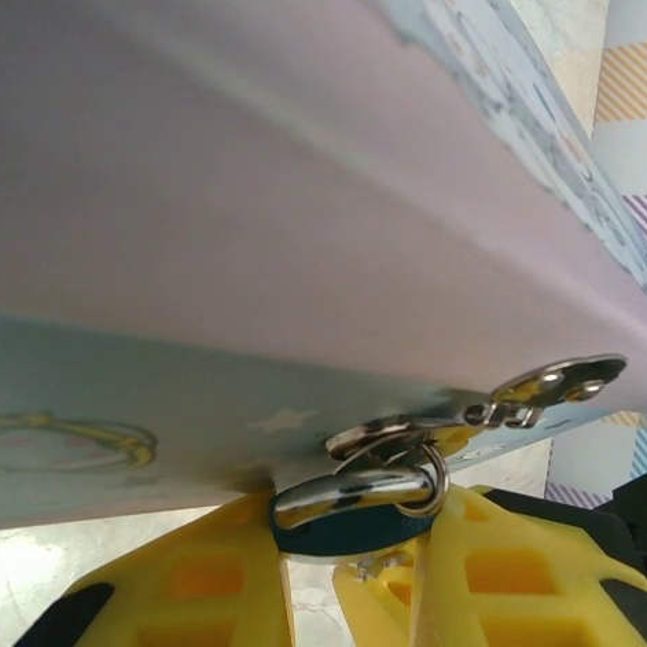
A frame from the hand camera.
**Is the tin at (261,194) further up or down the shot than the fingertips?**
Up

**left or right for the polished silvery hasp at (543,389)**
Right

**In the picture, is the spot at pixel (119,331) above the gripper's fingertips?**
Yes

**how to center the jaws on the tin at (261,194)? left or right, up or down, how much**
0.007 m to the left, 0.064 m up

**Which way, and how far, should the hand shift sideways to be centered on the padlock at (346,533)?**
0.001 m to the left

